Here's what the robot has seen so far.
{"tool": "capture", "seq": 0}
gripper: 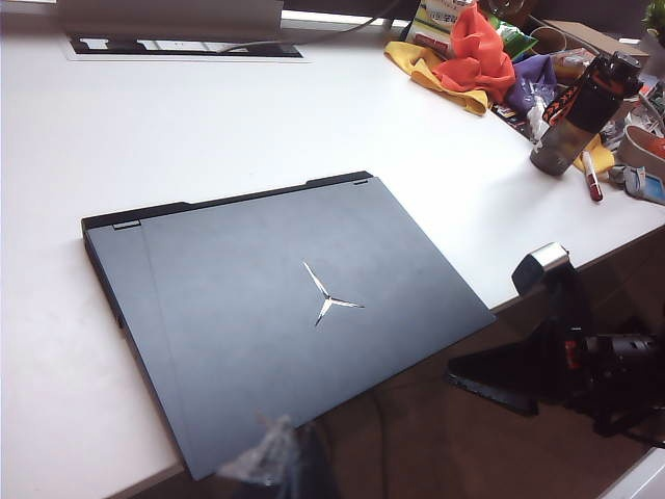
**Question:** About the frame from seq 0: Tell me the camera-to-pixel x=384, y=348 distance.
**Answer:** about 46.3 cm

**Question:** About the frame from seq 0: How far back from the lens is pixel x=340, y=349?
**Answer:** about 44.5 cm

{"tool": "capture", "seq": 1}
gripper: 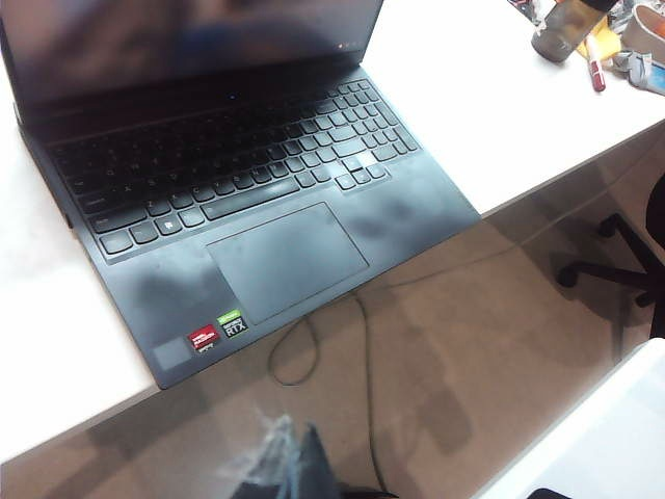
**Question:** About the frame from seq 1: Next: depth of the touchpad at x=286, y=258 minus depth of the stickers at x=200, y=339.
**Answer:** about 5.7 cm

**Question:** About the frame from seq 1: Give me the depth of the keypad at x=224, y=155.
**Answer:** about 42.4 cm

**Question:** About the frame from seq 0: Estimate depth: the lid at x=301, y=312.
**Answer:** about 45.8 cm

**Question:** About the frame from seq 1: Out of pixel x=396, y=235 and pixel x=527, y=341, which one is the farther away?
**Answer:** pixel x=527, y=341

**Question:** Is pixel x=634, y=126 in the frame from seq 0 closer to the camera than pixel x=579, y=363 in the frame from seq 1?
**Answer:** yes

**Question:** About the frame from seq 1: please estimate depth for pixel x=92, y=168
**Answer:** about 37.0 cm

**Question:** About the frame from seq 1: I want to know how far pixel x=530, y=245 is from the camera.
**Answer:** about 167.6 cm

